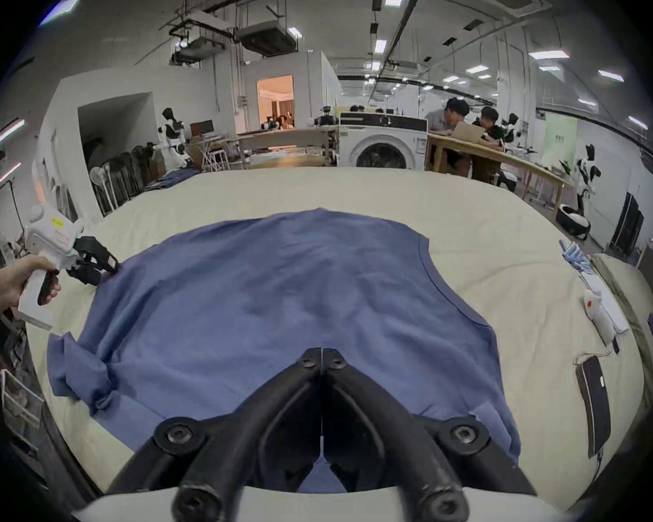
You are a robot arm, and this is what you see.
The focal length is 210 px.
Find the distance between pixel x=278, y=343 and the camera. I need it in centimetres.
The camera is 19.7 cm from pixel x=278, y=343.
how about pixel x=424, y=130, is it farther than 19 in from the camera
yes
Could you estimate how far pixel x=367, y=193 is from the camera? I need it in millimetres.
The camera is 548 mm from pixel x=367, y=193.
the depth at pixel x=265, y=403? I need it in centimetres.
6.9 cm or so.
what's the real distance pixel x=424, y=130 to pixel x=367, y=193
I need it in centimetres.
About 97.8 cm apart.
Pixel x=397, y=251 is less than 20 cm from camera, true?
no
